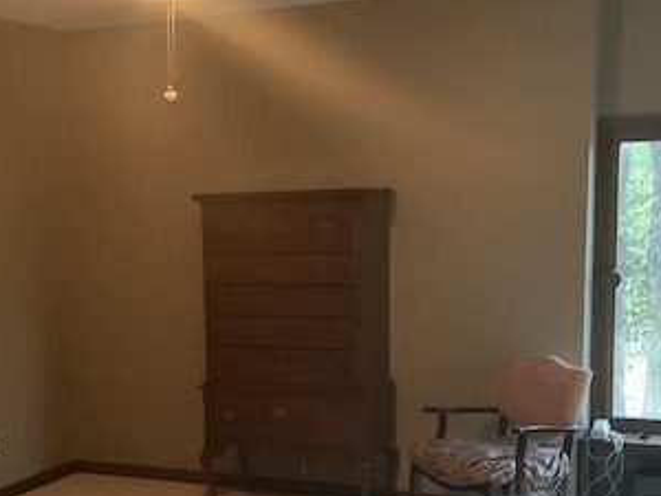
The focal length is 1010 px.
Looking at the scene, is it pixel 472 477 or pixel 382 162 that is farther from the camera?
pixel 382 162

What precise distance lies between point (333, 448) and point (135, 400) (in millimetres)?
1320

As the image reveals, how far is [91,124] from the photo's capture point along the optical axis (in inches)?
210

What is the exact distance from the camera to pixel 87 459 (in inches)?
213

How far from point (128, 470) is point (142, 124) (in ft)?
6.02

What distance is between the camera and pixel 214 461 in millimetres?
5063

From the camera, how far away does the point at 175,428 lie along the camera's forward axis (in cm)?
522

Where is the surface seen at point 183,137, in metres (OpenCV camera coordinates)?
(-0.75, -0.55, 5.16)

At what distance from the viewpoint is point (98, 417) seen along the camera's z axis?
538cm

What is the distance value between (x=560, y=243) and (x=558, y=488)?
1.07 meters

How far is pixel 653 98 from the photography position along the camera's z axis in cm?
464

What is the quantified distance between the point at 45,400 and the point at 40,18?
193cm

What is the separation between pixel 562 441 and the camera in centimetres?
438

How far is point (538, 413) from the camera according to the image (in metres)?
4.37

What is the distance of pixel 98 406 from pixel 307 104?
1.96 m

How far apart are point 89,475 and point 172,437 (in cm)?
55

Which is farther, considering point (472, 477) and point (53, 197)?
point (53, 197)

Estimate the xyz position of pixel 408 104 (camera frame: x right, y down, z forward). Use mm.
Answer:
(349, -646, 4771)

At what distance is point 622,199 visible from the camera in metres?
4.73

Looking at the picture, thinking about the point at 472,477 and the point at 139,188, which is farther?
the point at 139,188

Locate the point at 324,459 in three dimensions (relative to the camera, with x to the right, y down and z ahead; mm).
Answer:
(-26, 1034, 4896)
